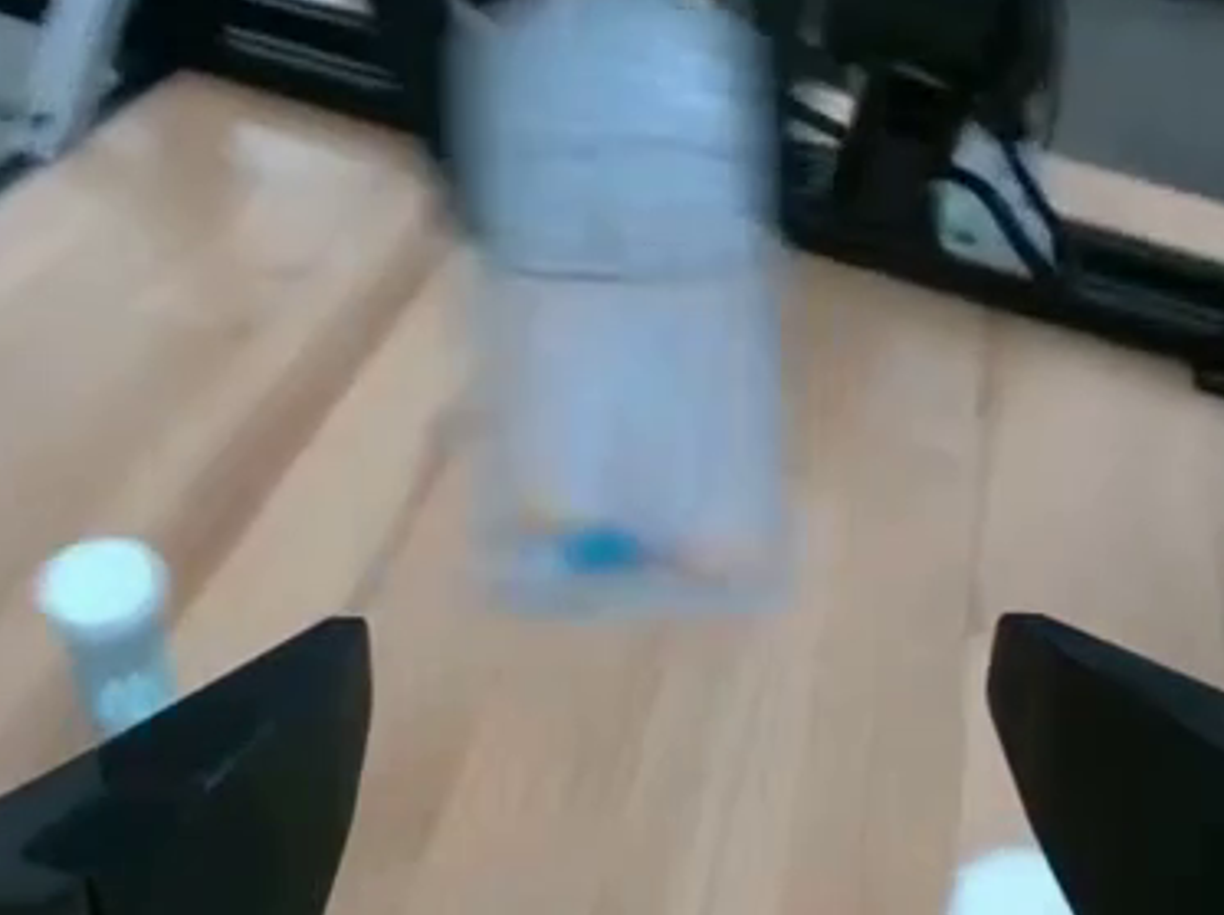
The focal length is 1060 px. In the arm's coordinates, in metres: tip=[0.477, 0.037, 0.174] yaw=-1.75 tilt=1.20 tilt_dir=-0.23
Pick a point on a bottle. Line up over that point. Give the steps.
Bottle: pixel (621, 339)
Where the gripper would land: (676, 655)
Gap right in the image ≈ -0.009 m
Gap up in the image ≈ 0.017 m
Image right, in the arm's axes = (cos(yaw), sin(yaw)) = (cos(-1.75), sin(-1.75)) = (-0.178, -0.984)
Image up, in the arm's axes = (-sin(yaw), cos(yaw)) = (0.984, -0.178)
Move = gap right × image right + gap up × image up = -0.009 × (-0.178, -0.984) + 0.017 × (0.984, -0.178) = (0.018, 0.006) m
Target = tip + move = (0.477, 0.037) + (0.018, 0.006) = (0.495, 0.043) m
Distance to move = √(0.018² + 0.006²) = 0.019 m
Lined up already (within 0.02 m)? 0.019 < 0.02, so yes
